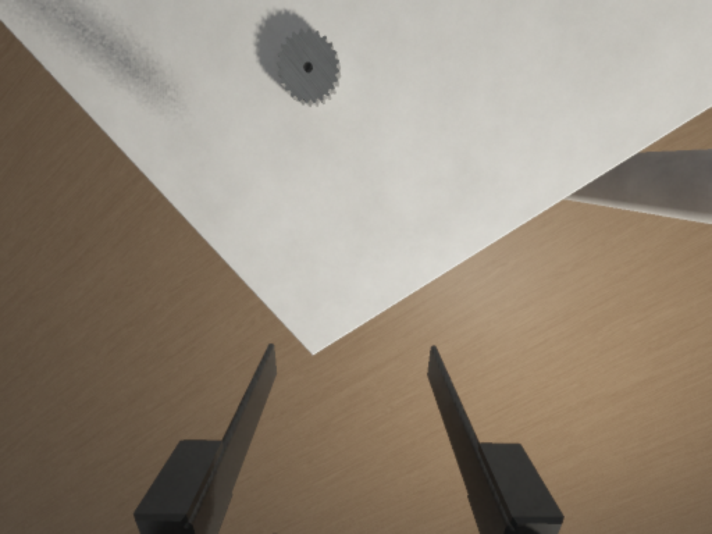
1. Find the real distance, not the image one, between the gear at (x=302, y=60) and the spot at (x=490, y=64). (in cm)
About 14.3cm
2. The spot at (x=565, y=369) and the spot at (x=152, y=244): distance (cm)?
About 192.3cm
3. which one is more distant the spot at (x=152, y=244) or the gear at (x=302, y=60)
The spot at (x=152, y=244)
